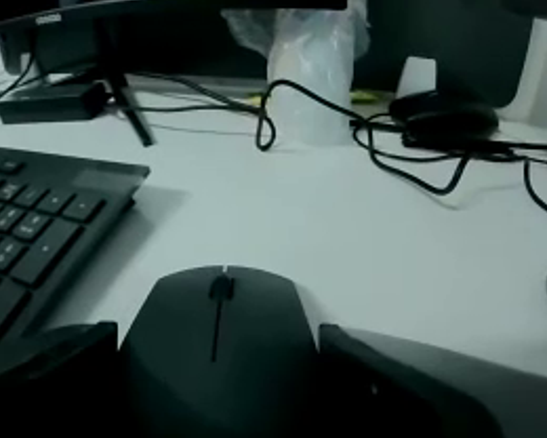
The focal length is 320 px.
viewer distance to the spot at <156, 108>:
0.311 m.
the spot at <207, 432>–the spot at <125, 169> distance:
0.142 m.
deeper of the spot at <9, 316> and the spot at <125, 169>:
The spot at <125, 169>.
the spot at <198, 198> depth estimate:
0.192 m.
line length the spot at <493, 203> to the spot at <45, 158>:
0.298 m.
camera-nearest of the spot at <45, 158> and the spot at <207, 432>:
The spot at <207, 432>.
